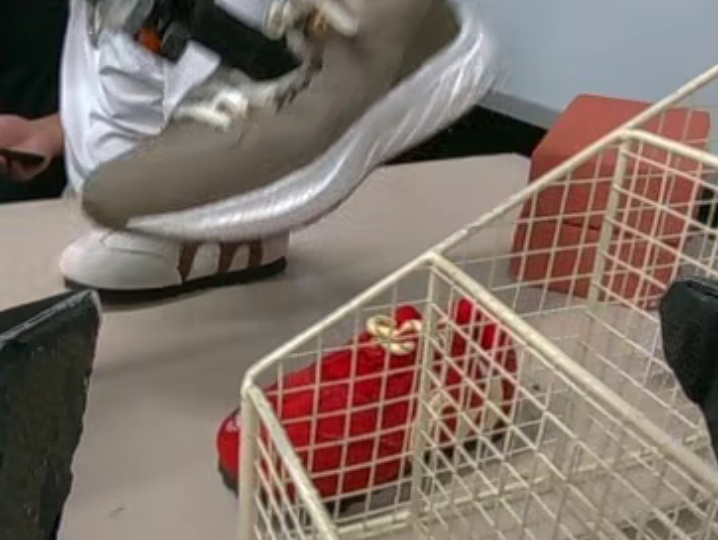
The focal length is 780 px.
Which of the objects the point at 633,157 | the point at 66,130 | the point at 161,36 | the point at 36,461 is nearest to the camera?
the point at 36,461

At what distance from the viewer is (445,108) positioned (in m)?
0.40

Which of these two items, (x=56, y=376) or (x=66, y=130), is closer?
(x=56, y=376)

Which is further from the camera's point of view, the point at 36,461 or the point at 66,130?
the point at 66,130

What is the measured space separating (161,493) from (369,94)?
0.21 metres

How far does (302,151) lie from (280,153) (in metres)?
0.01

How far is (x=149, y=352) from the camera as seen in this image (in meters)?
0.43

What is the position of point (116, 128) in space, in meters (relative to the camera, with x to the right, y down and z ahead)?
(-0.282, -0.164, 0.879)

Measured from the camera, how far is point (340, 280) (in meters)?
0.52

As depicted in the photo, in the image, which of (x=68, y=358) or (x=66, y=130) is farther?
(x=66, y=130)

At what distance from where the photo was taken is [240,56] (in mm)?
381

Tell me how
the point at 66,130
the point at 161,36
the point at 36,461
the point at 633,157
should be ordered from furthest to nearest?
the point at 66,130, the point at 161,36, the point at 633,157, the point at 36,461

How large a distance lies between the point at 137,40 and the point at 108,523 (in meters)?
0.23

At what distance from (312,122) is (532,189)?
144 millimetres

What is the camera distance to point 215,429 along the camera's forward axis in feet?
1.22

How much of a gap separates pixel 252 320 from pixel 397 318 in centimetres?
13.6

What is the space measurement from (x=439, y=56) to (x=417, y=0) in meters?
0.03

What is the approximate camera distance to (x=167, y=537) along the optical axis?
31.2cm

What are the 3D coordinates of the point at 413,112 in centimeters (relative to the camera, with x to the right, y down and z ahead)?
(2.7, -8.1, 39.7)

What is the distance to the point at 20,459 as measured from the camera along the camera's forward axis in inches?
2.93

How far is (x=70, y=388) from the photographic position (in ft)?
0.29

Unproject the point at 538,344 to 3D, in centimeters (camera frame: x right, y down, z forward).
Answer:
(4.7, 2.0, 20.9)

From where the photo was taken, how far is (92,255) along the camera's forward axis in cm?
47.6
